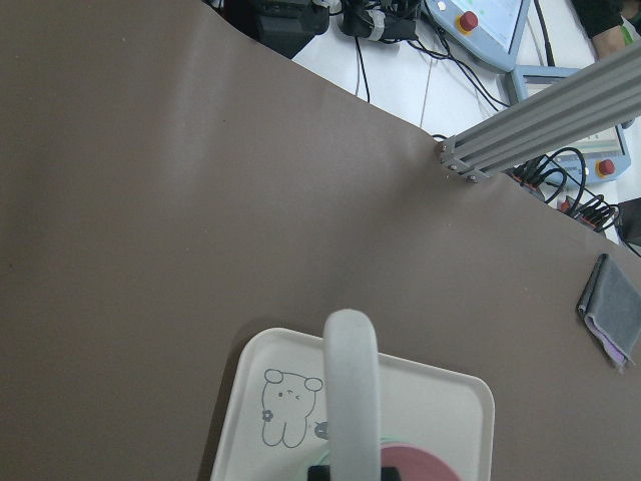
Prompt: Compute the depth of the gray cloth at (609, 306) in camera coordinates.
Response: 67.1 cm

